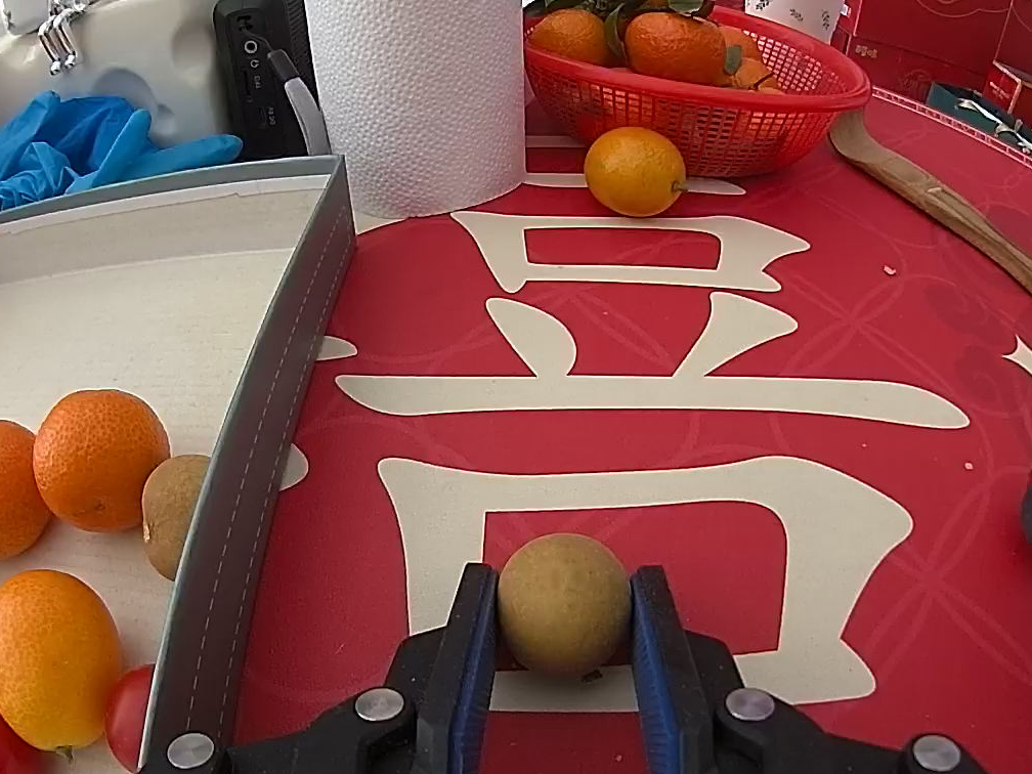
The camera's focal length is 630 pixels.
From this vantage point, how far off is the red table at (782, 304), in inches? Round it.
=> about 8 in
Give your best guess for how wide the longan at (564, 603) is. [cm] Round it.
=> about 2 cm
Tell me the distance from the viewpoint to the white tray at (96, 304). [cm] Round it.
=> about 18 cm
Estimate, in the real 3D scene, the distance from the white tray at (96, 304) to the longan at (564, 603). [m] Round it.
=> about 0.21 m
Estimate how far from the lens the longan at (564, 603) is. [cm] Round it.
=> about 10 cm
